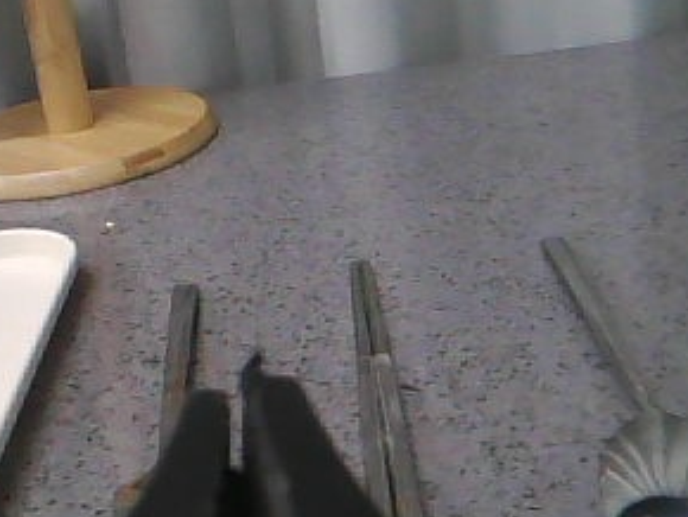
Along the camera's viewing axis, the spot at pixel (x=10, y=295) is 434 mm out.
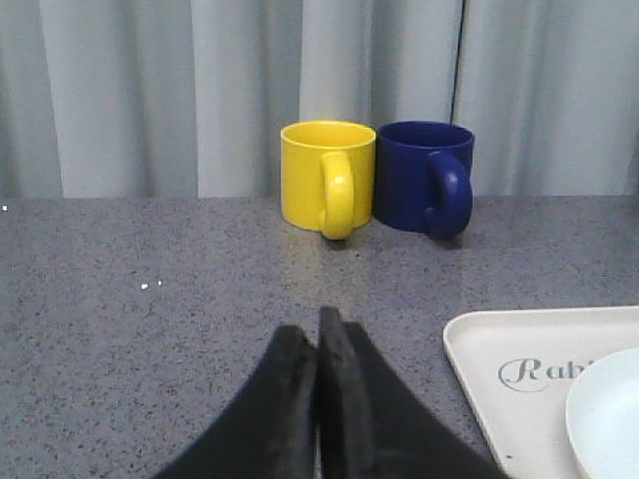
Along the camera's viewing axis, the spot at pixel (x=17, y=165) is 682 mm out.
